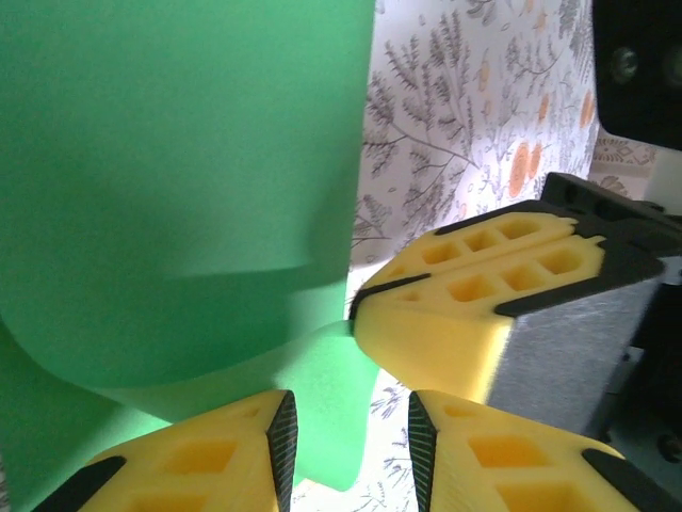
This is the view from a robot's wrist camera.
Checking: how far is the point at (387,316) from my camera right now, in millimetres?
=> ~104mm
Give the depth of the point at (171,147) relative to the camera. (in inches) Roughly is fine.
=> ~3in
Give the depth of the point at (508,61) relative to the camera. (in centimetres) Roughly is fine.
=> ~22cm
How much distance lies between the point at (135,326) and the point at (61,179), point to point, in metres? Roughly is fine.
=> ~0.03m
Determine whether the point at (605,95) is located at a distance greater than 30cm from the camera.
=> nope
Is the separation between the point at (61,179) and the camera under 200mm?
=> yep
